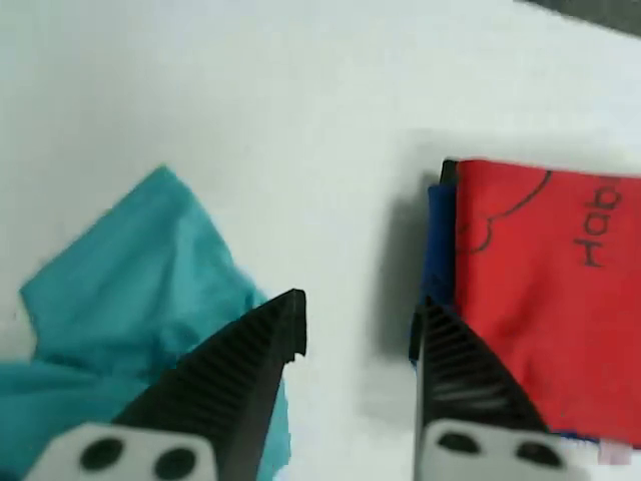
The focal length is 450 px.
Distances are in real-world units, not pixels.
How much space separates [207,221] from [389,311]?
0.127 m

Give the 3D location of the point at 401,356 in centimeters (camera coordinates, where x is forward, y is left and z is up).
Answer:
(28.2, -4.4, -7.2)

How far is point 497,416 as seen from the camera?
0.275 feet

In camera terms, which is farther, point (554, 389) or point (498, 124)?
point (498, 124)

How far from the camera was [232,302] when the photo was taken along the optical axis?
0.913ft

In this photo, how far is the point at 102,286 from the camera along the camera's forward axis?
0.272m

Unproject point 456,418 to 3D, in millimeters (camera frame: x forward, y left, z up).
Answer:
(83, -23, -32)

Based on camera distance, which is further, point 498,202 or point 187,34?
point 187,34

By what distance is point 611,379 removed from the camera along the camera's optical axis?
0.695ft

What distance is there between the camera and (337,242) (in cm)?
28.8

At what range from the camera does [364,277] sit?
0.286 metres

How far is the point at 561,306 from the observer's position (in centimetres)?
22.2

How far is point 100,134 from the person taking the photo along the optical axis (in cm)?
28.5

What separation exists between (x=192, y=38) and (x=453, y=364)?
0.923 ft

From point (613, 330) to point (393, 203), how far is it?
0.139 m

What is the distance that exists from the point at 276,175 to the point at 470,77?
0.149m

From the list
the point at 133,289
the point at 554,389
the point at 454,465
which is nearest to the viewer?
the point at 454,465

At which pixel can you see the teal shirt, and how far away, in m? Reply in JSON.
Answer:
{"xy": [130, 281], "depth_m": 0.273}

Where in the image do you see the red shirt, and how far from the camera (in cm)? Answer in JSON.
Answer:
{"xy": [541, 291], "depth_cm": 22.4}
